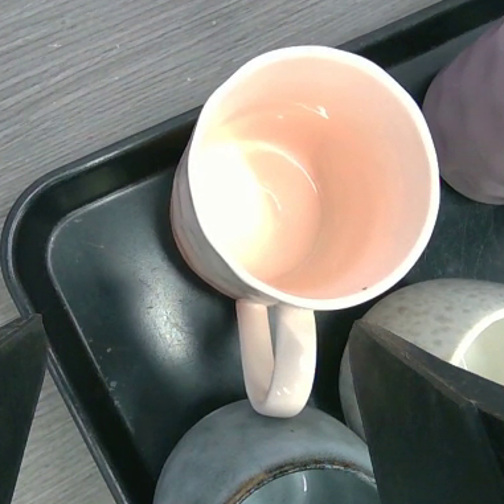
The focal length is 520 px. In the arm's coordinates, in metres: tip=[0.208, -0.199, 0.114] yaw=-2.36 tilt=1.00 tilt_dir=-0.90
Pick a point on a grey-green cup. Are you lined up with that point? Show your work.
Grey-green cup: at (302, 492)
Where the gripper would land if lowered vertically: (162, 325)
Gap right in the image: about 0.065 m
Gap up in the image: about -0.075 m
Image right, in the arm's axes = (cos(yaw), sin(yaw)) = (cos(-2.36), sin(-2.36)) = (-0.710, -0.704)
Image up, in the arm's axes = (-sin(yaw), cos(yaw)) = (0.704, -0.710)
Move = gap right * image right + gap up * image up = 0.065 * (-0.710, -0.704) + (-0.075) * (0.704, -0.710) = (-0.099, 0.007) m
New position = tip + move = (0.208, -0.199) + (-0.099, 0.007) = (0.109, -0.192) m
Length of the move = sqrt((-0.099)^2 + 0.007^2) = 0.099 m
Lined up (within 0.02 m)? 0.099 >= 0.02, so no
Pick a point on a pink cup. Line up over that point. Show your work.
Pink cup: at (304, 197)
Where the gripper would land if lowered vertically: (162, 325)
Gap right in the image: about 0.066 m
Gap up in the image: about 0.062 m
Image right, in the arm's axes = (cos(yaw), sin(yaw)) = (cos(-2.36), sin(-2.36)) = (-0.710, -0.704)
Image up, in the arm's axes = (-sin(yaw), cos(yaw)) = (0.704, -0.710)
Move = gap right * image right + gap up * image up = 0.066 * (-0.710, -0.704) + 0.062 * (0.704, -0.710) = (-0.003, -0.090) m
New position = tip + move = (0.208, -0.199) + (-0.003, -0.090) = (0.205, -0.289) m
Length of the move = sqrt((-0.003)^2 + (-0.090)^2) = 0.090 m
Lined up before the move (within 0.02 m)? 0.090 >= 0.02, so no
